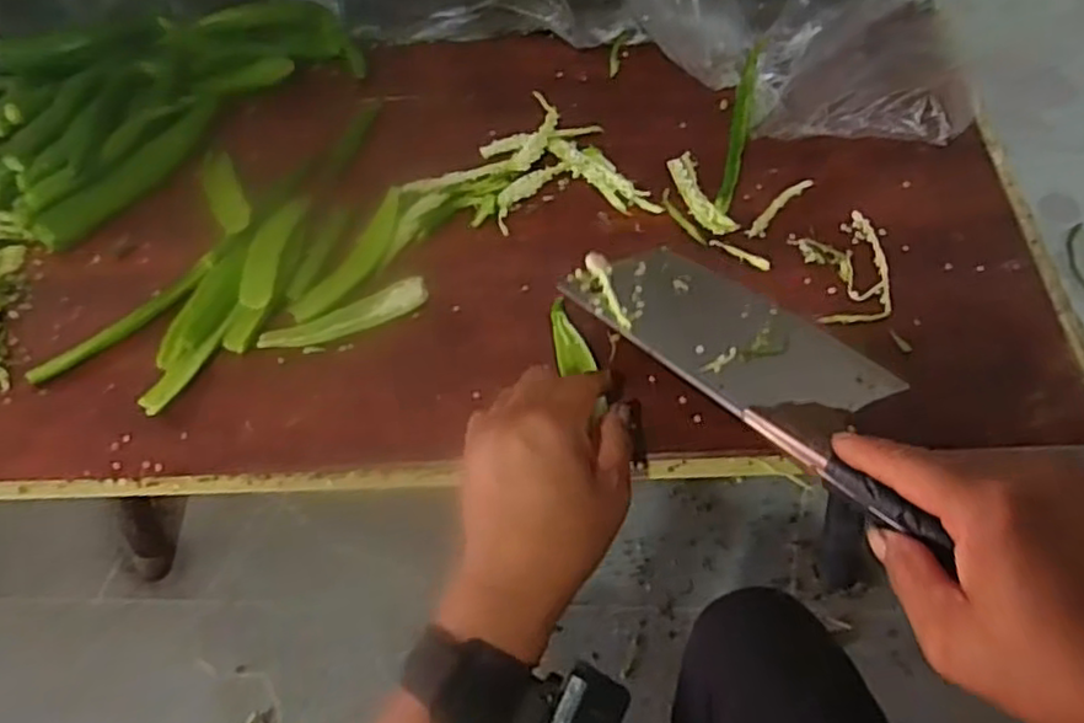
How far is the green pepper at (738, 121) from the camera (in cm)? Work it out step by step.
Edges: (756, 46), (724, 214)
True span ≈ 12.2 cm
Span in the image = √((756 - 724)² + (214 - 46)²) = 171 px
Focal length ≈ 800 px
Distance from the camera = focal length × true span / span in the image = 800 × 12.2 / 171 = 57.1 cm
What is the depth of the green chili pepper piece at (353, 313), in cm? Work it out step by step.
Edges: (258, 349), (425, 284)
True span ≈ 11.0 cm
Span in the image = √((425 - 258)² + (349 - 284)²) = 179 px
Distance from the camera = focal length × true span / span in the image = 800 × 11.0 / 179 = 49.2 cm
